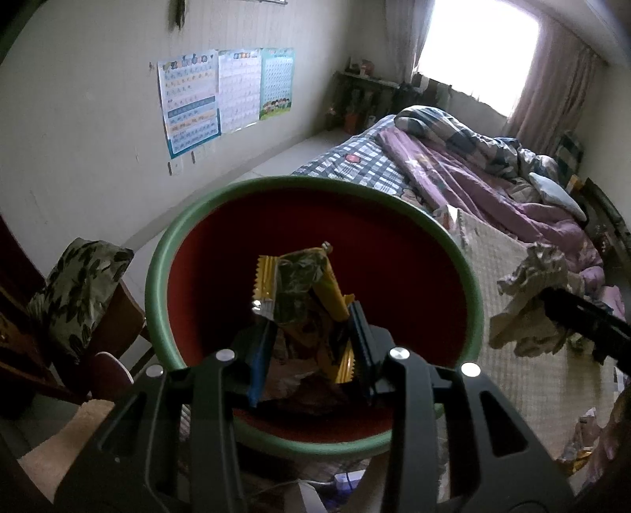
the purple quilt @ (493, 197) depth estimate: 94.2 cm
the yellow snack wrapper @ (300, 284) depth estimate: 10.0 cm
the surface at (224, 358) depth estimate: 7.4 cm
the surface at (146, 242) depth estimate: 123.3 cm
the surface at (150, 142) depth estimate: 96.3 cm
